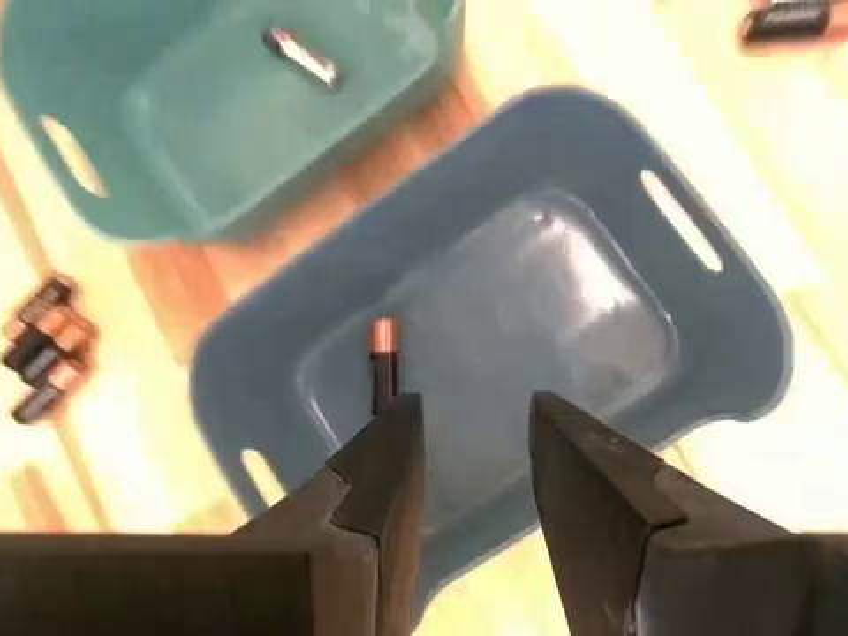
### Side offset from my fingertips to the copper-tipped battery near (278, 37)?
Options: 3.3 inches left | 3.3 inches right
3.3 inches left

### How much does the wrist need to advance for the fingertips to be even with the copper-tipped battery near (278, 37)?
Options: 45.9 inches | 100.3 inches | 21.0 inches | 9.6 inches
9.6 inches

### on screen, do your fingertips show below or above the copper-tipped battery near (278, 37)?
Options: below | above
below

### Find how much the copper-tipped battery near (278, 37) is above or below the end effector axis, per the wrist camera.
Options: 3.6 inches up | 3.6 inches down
3.6 inches up

